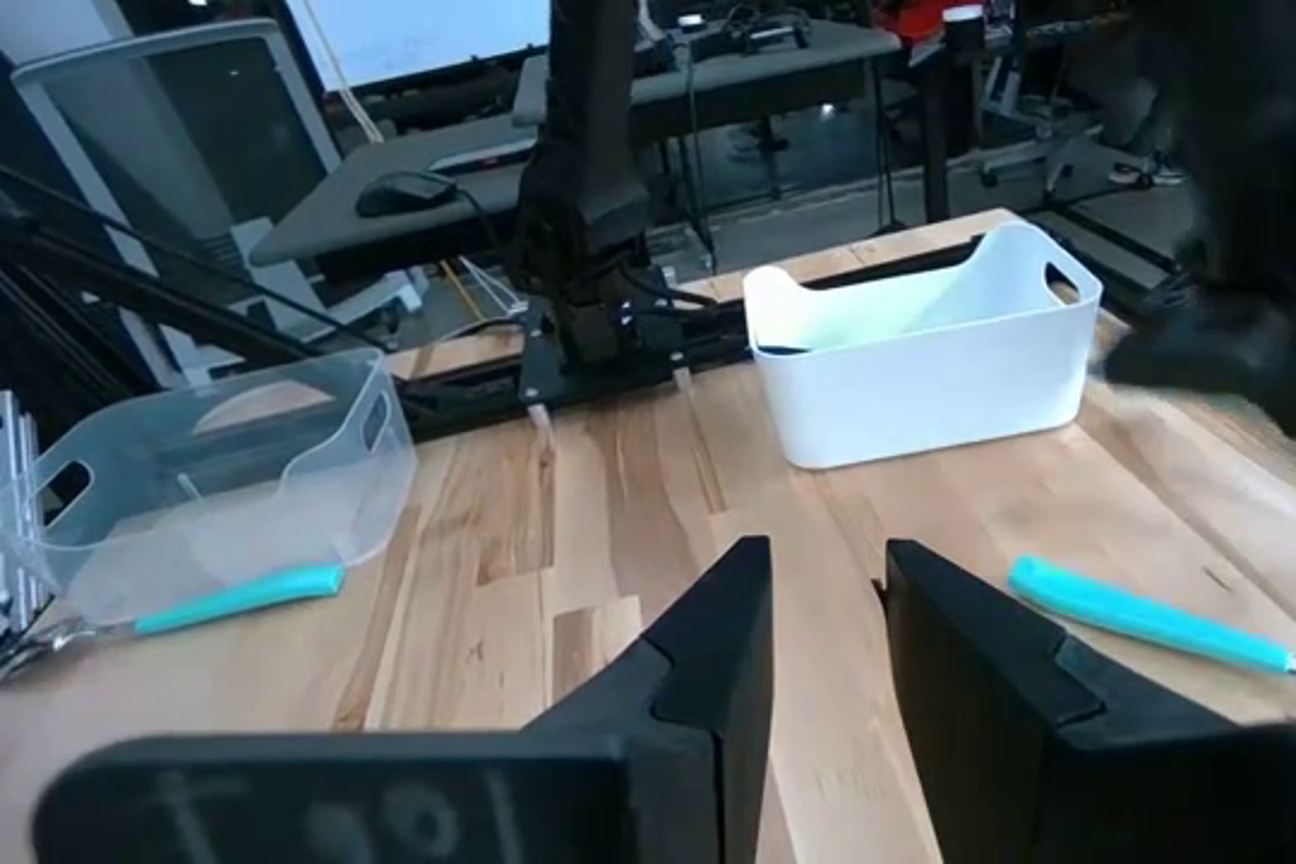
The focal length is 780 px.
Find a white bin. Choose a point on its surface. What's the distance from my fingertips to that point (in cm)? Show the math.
Where the fingertips would meet: at (839, 563), depth ≈ 10.9 cm
White bin: at (922, 361), depth ≈ 41.9 cm
Forward = object depth − fingertip depth = 41.9 − 10.9 = 31.0 cm
Right of the fingertips ≈ 7.5 cm
Down from the fingertips ≈ -5.6 cm
Total distance = √(forward² + right² + down²) = √(31.0² + 7.5² + (-5.6)²) = 32.4 cm
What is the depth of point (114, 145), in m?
1.494
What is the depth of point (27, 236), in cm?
44.7
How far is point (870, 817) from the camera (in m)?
0.279
